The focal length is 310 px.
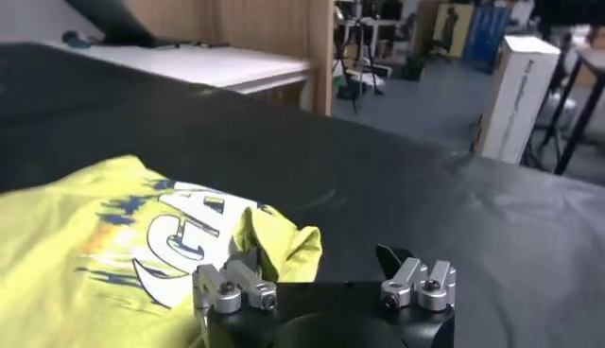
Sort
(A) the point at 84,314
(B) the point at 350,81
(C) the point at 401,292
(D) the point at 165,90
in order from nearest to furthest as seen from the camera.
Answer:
1. (C) the point at 401,292
2. (A) the point at 84,314
3. (D) the point at 165,90
4. (B) the point at 350,81

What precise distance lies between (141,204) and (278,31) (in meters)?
1.484

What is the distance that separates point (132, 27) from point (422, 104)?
313.4 cm

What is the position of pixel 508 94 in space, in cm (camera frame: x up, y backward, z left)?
(25.2, -91.7, -60.6)

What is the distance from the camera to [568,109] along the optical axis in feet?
9.676

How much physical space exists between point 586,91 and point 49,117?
5.083 m

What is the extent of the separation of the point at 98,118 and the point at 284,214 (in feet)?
1.450

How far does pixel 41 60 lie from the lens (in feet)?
3.357

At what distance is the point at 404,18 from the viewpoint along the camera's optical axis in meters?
5.977

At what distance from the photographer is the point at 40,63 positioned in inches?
38.39

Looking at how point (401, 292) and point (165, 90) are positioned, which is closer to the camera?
point (401, 292)

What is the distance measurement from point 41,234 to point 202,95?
53.0 centimetres

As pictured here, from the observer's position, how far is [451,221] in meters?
0.313

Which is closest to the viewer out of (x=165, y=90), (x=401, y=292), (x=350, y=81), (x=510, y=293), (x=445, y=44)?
(x=401, y=292)

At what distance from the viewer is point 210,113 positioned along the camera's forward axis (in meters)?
0.594

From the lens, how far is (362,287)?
16.3 cm

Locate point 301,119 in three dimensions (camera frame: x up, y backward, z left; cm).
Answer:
(10.9, -57.1, 0.6)

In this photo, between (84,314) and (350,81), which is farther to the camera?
(350,81)

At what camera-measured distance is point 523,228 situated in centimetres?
30.7

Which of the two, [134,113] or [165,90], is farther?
[165,90]

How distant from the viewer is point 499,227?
308 millimetres

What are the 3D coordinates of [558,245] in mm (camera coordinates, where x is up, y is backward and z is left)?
(-62, -286, -236)

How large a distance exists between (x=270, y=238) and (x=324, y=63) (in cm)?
100.8
